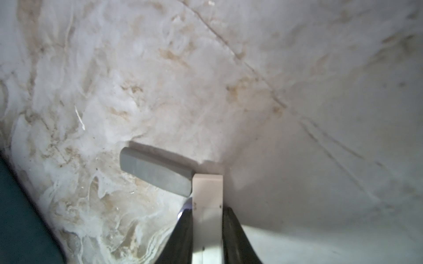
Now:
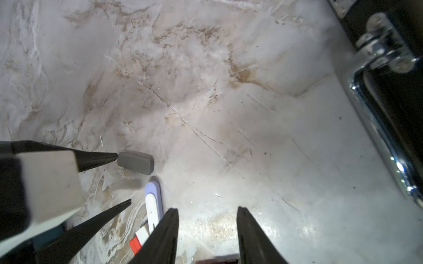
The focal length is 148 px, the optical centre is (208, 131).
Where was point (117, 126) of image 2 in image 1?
[108, 93]
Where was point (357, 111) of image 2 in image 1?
out of view
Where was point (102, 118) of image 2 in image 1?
[71, 73]
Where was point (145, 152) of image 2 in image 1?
[176, 152]
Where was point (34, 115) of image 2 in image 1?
out of view
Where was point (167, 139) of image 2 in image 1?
[229, 135]
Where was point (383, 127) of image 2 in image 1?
out of view
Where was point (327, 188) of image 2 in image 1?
out of view
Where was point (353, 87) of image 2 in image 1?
out of view
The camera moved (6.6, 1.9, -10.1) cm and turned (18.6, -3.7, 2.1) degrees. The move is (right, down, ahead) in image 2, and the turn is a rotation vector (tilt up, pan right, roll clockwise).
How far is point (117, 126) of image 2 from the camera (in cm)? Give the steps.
In image 1: (108, 93)
Lens distortion: small
Without the rotation = (108, 93) rotated by (-18.6, 3.7, -2.1) degrees = (123, 146)
Disparity in y = 146 - 126 = 20 px
Pixels from centre = 146 - 131 = 15 px
Depth = (focal length × move down - pixels from centre × move ahead) / disparity = (148 × 1.9 - 15 × (-10.1)) / 20 = (281.2 - (-151.5)) / 20 = 432.7 / 20 = 21.6 cm
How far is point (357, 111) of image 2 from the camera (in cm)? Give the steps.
In image 1: out of view, so can't triangulate
Estimated depth ≈ 11.6 cm
